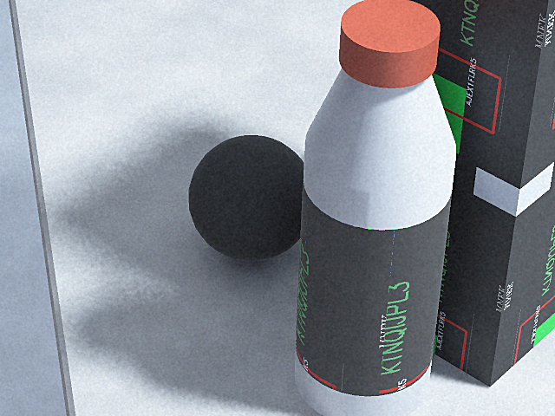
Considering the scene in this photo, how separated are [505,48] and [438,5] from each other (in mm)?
26

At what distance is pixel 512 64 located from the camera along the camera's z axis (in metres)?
0.520

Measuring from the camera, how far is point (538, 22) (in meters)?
0.505

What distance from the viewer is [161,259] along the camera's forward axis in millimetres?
652

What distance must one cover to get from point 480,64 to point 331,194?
62mm

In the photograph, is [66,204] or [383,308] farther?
[66,204]

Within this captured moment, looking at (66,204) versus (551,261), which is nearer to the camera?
(551,261)

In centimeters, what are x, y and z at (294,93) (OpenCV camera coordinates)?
(0.7, -5.0, 73.8)

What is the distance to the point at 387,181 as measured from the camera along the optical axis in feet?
1.704

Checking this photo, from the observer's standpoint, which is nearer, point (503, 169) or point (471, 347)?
point (503, 169)

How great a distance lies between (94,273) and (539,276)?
0.558ft

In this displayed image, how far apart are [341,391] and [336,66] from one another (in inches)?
8.52

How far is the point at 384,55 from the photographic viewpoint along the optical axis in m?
0.499

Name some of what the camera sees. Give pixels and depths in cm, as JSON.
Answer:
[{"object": "ball", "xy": [248, 198], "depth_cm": 62.0}]

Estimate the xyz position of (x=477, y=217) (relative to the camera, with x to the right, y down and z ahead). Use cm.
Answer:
(6.7, 0.3, 56.4)

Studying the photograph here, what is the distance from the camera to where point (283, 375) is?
60.6 centimetres

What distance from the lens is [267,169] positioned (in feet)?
2.044

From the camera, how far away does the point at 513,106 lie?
0.528 m
